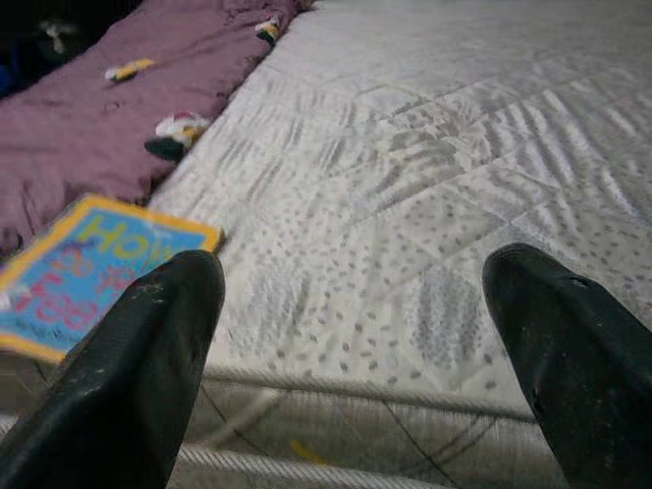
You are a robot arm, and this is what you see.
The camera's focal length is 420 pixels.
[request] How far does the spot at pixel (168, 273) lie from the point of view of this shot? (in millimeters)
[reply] The depth is 81 mm.
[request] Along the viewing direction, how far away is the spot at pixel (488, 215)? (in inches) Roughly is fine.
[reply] Close to 18 in.
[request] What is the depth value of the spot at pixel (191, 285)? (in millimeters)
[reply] 82 mm, roughly.
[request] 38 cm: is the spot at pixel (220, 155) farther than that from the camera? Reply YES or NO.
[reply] YES.
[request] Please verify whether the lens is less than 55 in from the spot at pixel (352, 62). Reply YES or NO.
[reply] YES.
